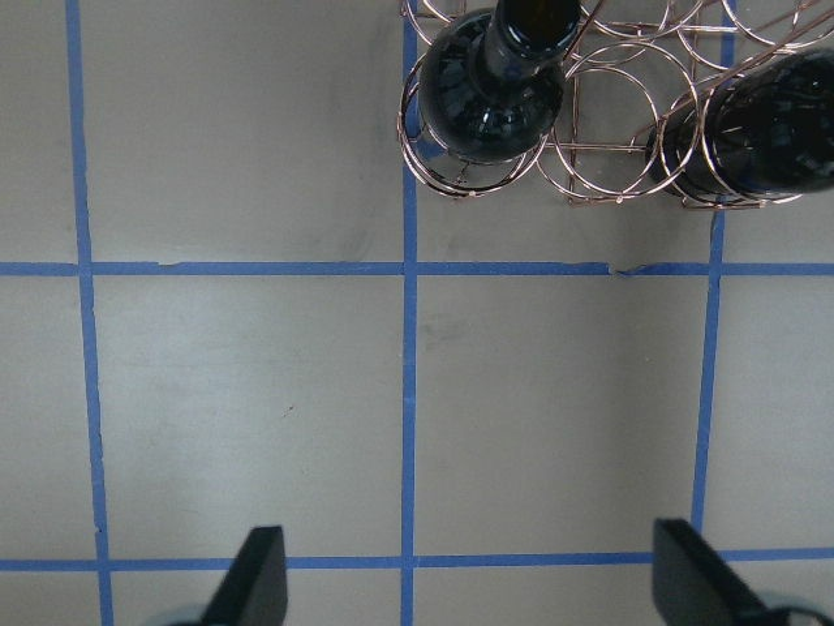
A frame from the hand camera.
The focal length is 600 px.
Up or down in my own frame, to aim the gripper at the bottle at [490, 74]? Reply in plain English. It's up in the gripper's frame.
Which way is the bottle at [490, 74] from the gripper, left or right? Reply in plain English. Hmm, right.
